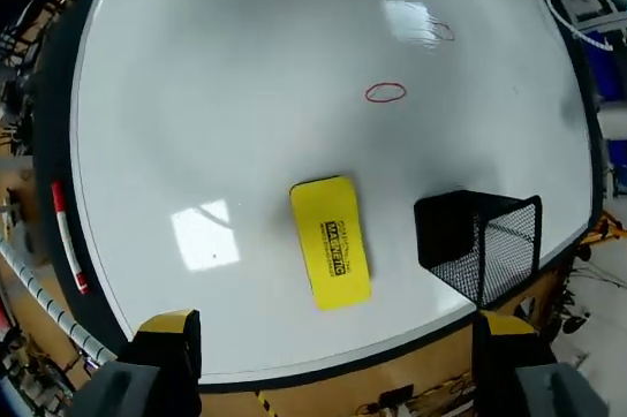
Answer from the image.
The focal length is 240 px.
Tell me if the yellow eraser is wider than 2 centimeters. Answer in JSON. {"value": true}
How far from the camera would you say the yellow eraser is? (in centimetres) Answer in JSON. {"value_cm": 18.3}
